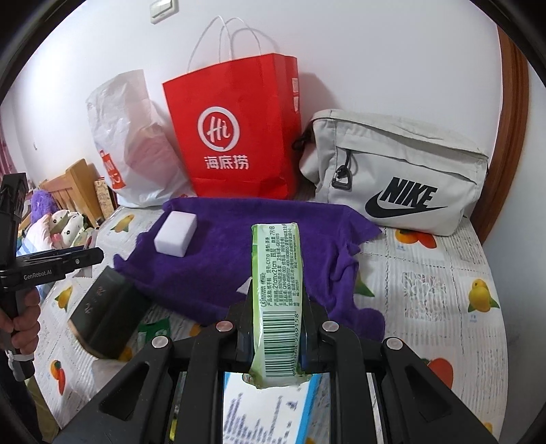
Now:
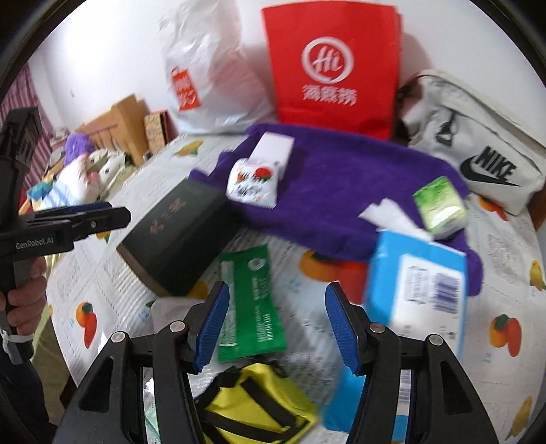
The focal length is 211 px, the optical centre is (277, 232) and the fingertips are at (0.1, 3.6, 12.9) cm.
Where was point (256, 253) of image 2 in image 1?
[161, 325]
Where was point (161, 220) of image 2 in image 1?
[91, 303]
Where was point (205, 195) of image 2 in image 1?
[118, 281]
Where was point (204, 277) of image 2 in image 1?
[129, 343]
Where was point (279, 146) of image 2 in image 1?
[180, 225]
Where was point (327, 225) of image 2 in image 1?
[202, 303]
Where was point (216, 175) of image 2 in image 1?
[132, 259]
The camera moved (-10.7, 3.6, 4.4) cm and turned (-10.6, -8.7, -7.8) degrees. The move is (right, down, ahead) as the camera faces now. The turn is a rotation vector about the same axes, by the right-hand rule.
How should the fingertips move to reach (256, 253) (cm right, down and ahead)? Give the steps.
Same point in image 1: (161, 325)
Lens distortion: too large to triangulate
Estimated depth ~ 22.8 cm
Right of the camera = (x - centre x) * depth / focal length = (256 - 277) * 22.8 / 211 = -2.3 cm
Down from the camera = (y - centre y) * depth / focal length = (253 - 232) * 22.8 / 211 = 2.3 cm
Offset = (right, down, depth) - fingertips = (-2.3, 2.3, 22.8) - (0.1, 3.6, 12.9) = (-2.4, -1.3, 9.9) cm
Is that point where the fingertips would close? no
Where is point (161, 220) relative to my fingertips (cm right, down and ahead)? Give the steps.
Same point in image 1: (91, 303)
Lens distortion: too large to triangulate
Estimated depth ~ 18.9 cm
Right of the camera ~ -11.7 cm
Down from the camera ~ -1.2 cm
Offset = (right, down, depth) - fingertips = (-11.7, -1.2, 18.9) - (0.1, 3.6, 12.9) = (-11.8, -4.8, 6.0) cm
Is that point where the fingertips would close? no
